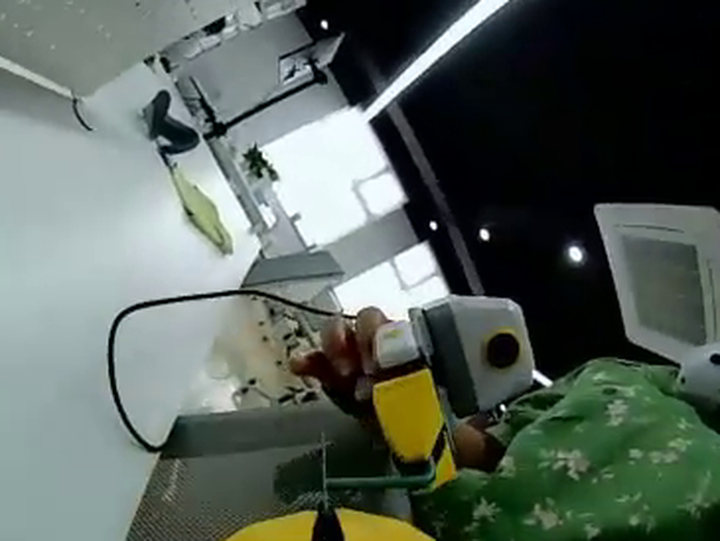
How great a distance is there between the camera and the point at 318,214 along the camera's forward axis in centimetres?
559.2

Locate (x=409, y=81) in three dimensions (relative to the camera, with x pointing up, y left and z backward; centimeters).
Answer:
(182.4, -50.1, -372.9)

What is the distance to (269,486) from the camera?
0.297 m

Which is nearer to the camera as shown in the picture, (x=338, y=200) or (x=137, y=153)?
(x=137, y=153)

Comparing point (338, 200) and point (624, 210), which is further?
point (338, 200)

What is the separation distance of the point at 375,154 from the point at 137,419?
18.772 ft

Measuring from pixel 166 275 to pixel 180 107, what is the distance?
54.88 inches

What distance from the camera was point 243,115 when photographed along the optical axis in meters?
2.082

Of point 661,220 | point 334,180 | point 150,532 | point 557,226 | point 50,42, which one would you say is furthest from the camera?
point 334,180

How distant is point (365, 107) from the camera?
18.093 ft

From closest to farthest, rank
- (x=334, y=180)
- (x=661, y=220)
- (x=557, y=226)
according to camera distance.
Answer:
(x=661, y=220) < (x=557, y=226) < (x=334, y=180)

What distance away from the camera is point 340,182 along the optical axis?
5.623 m

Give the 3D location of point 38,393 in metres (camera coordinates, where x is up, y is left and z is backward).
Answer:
(-0.070, 0.192, -0.187)

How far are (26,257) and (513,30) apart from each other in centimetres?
331.5

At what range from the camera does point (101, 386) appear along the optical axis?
0.259 metres

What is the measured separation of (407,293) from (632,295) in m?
4.004

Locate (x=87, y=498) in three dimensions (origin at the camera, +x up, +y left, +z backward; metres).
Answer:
(-0.131, 0.159, -0.179)

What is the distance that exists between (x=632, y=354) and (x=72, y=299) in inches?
148.59

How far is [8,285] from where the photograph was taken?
20.2cm

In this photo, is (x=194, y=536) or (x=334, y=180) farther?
(x=334, y=180)

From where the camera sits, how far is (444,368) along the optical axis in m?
0.255

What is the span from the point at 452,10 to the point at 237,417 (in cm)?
375.6

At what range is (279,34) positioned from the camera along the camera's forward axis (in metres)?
4.840
